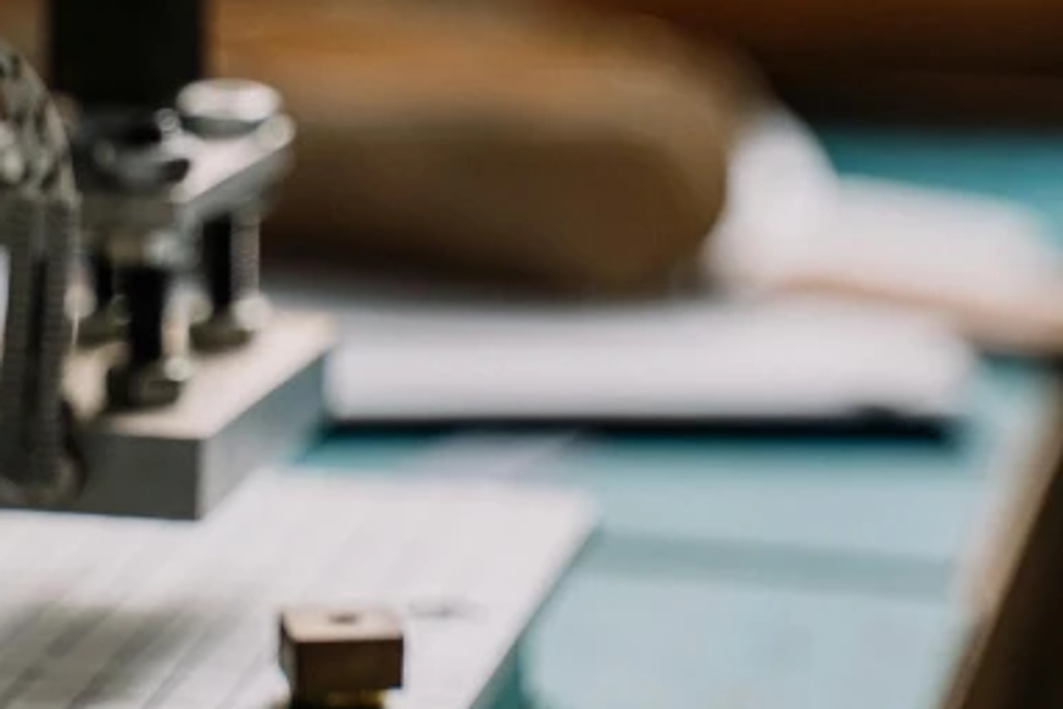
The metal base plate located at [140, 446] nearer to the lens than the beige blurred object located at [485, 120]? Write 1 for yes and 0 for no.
1

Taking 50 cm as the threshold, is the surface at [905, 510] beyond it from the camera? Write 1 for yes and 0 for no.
1

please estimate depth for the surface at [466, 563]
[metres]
Depth: 0.991 m.

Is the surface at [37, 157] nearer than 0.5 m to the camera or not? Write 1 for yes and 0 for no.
0

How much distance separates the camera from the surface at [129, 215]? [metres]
About 0.938 m.

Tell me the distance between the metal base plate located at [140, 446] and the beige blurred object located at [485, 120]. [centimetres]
Roughly 51.1 cm.

